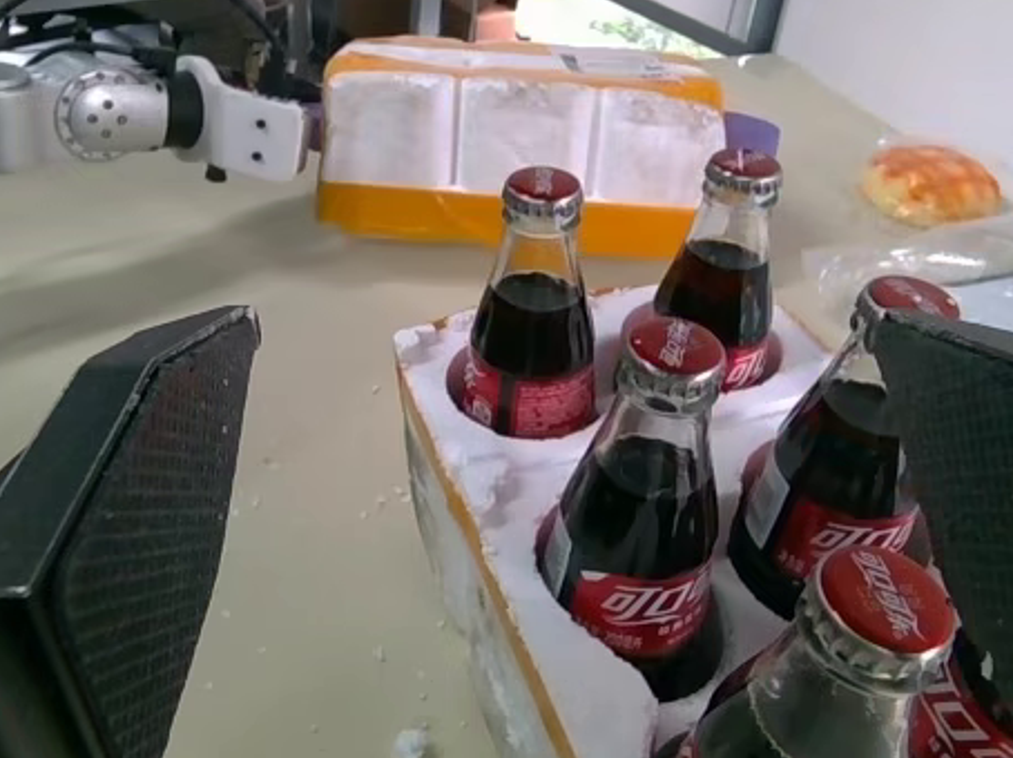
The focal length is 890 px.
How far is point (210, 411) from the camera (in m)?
0.085
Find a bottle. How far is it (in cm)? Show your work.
Location: (630, 533)
Edge pixels: (557, 508), (717, 509)
Size in the image = sqrt((717 - 557)**2 + (509 - 508)**2) = 160 px
Real size ~ 4.7 cm
Distance = focal length * real size / size in the image = 890 * 4.7 / 160 = 26.1 cm
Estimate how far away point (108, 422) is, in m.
0.069
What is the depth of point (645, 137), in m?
0.527
